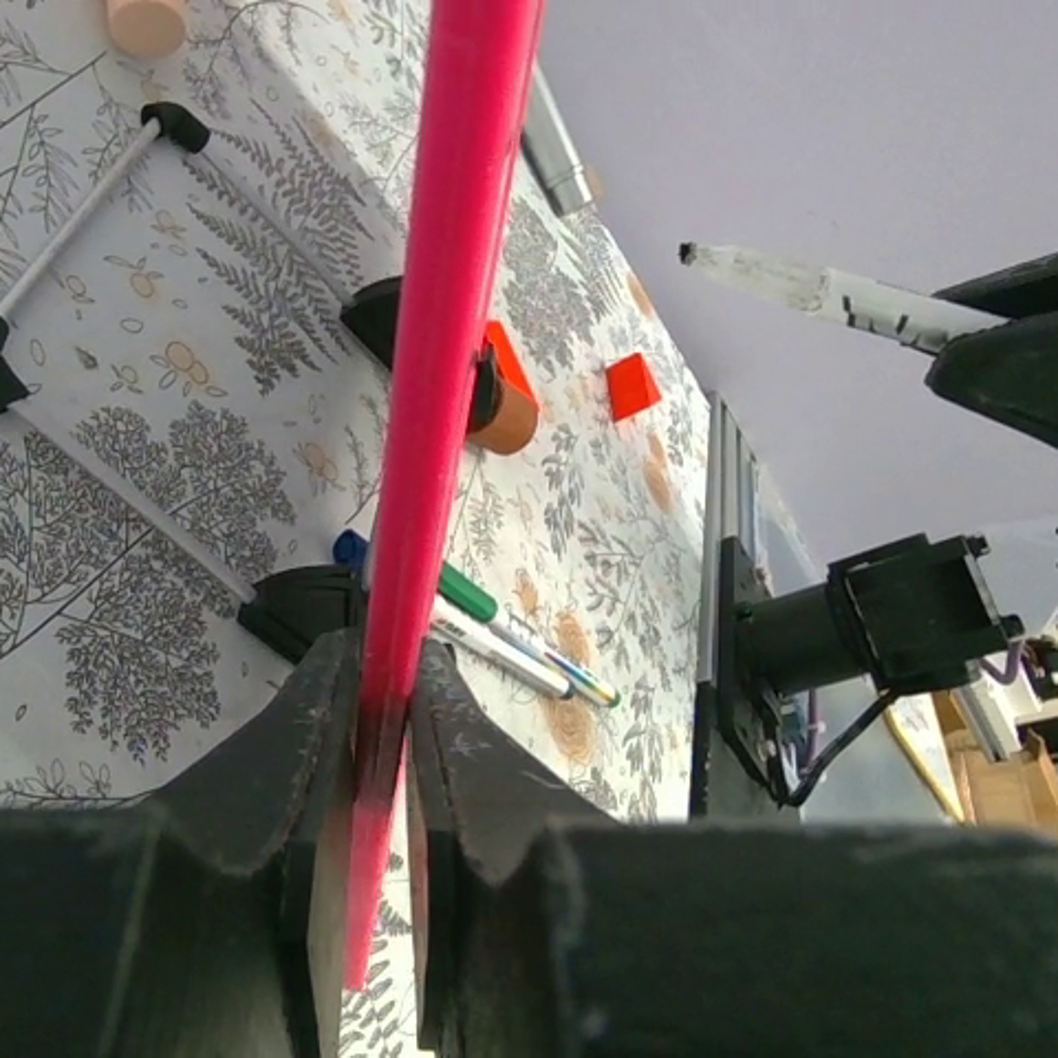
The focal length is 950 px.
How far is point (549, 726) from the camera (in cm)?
38.7
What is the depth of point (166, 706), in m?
0.234
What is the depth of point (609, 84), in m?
0.730
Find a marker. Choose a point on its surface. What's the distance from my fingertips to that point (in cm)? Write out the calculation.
Where the fingertips would meet: pixel (376, 658), depth ≈ 14.9 cm
Marker: pixel (836, 296), depth ≈ 18.9 cm
Forward = object depth − fingertip depth = 18.9 − 14.9 = 4.0 cm
Right of the fingertips ≈ 9.1 cm
Down from the fingertips ≈ -6.7 cm
Distance = √(forward² + right² + down²) = √(4.0² + 9.1² + (-6.7)²) = 12.0 cm
